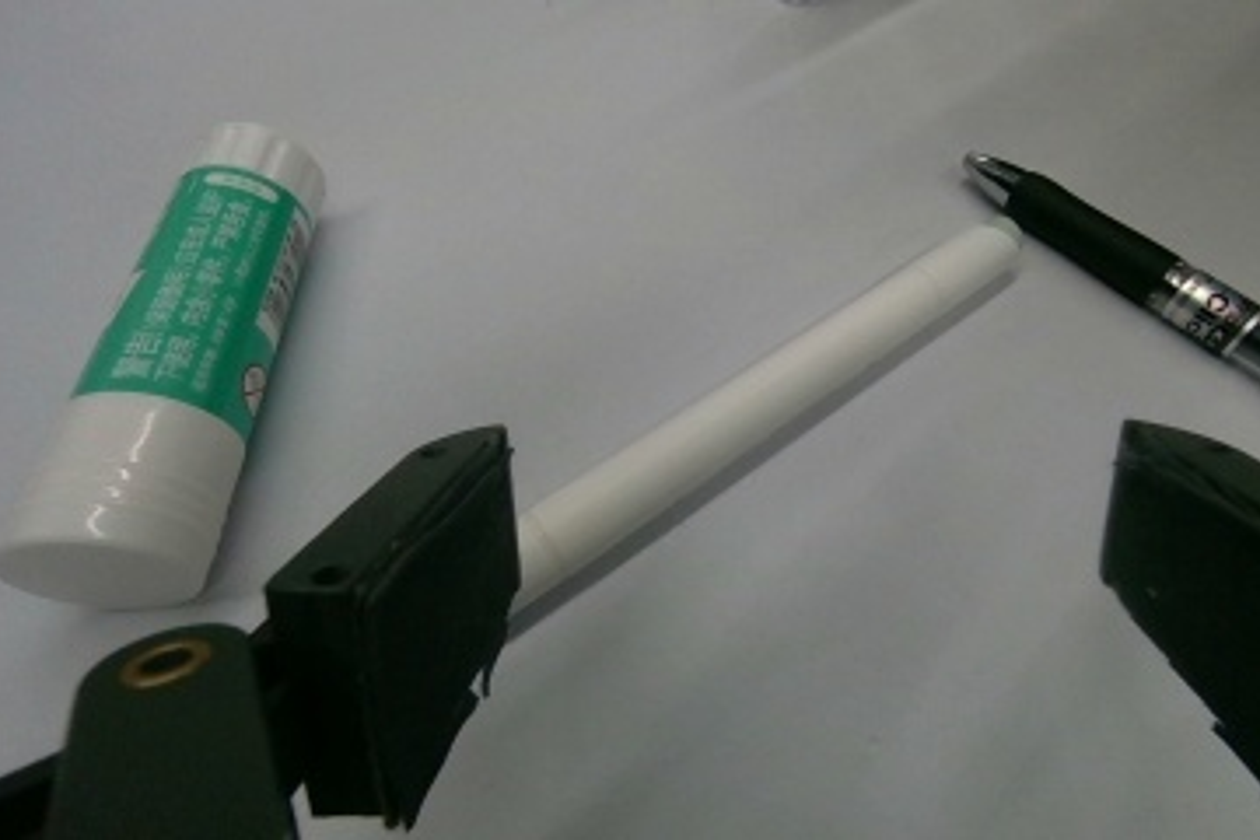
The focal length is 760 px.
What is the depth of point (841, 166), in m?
0.191
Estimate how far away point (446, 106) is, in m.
0.203
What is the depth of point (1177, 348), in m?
0.159
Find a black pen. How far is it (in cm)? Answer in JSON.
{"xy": [1247, 330], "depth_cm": 15.1}
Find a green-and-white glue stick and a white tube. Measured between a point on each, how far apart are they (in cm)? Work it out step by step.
Green-and-white glue stick: pixel (173, 358), depth ~ 12.4 cm
White tube: pixel (775, 376), depth ~ 14.1 cm
Difference in the image plane ~ 10.0 cm
Depth difference = 14.1 - 12.4 = 1.7 cm
Straight-line distance = sqrt(difference in the image plane**2 + depth difference**2) = sqrt(10.0**2 + 1.7**2) = 10.1 cm
